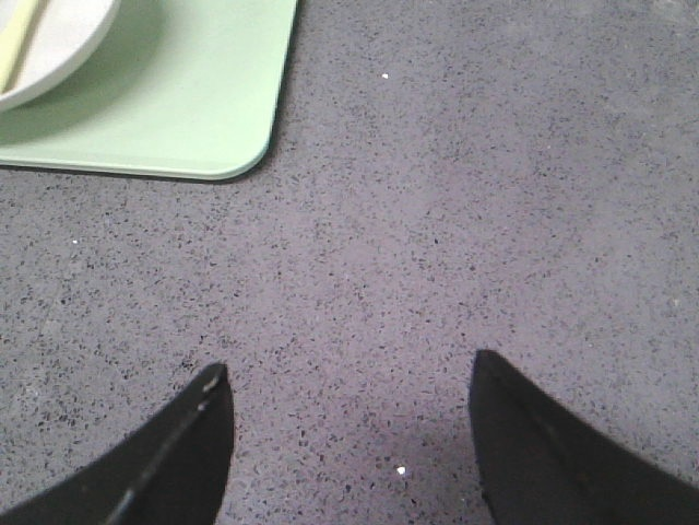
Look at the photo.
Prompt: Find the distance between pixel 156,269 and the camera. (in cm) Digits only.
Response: 31.4

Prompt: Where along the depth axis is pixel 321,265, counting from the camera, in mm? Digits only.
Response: 315

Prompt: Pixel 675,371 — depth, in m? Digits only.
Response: 0.282

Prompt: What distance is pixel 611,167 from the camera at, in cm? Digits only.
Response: 35.0

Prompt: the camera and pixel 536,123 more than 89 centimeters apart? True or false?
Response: false

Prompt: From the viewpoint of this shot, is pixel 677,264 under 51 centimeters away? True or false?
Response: true

